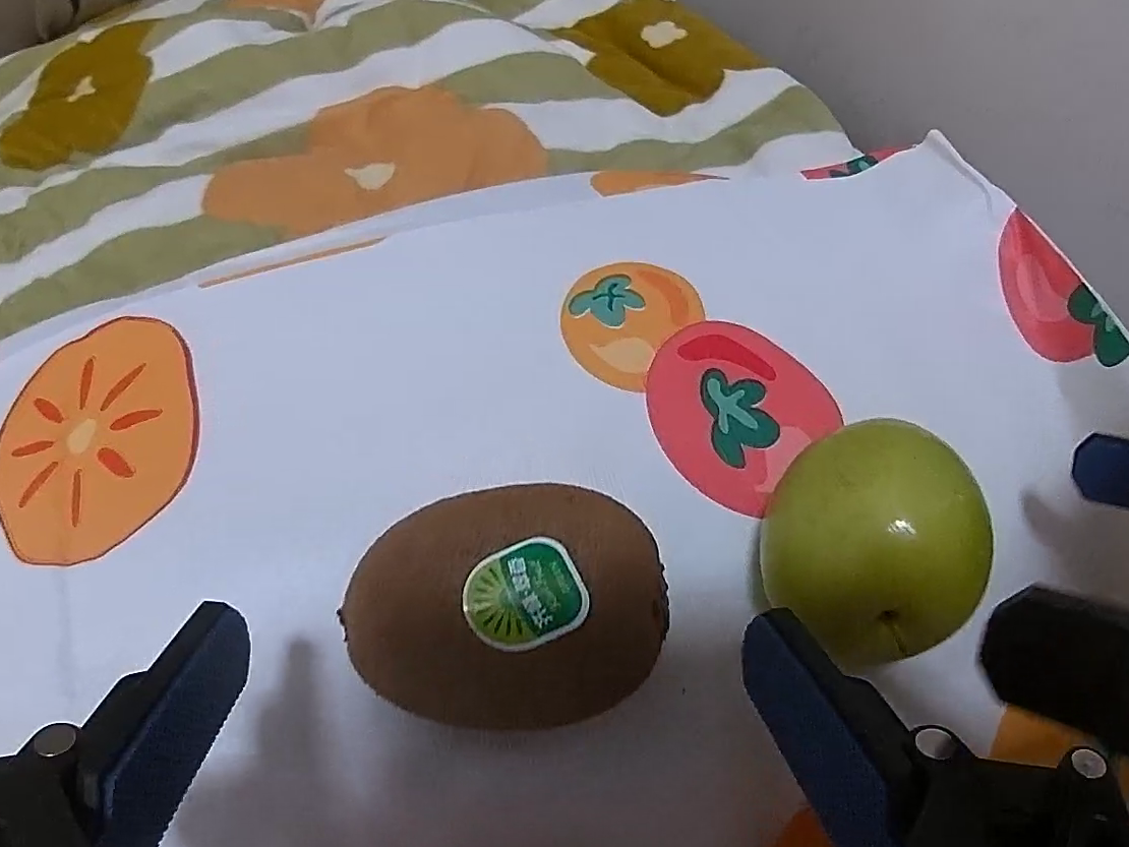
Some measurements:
The real width of the brown kiwi at column 500, row 609 is roughly 6.2 centimeters.
The distance from the apple at column 879, row 540 to the brown kiwi at column 500, row 609 is 7.3 centimeters.
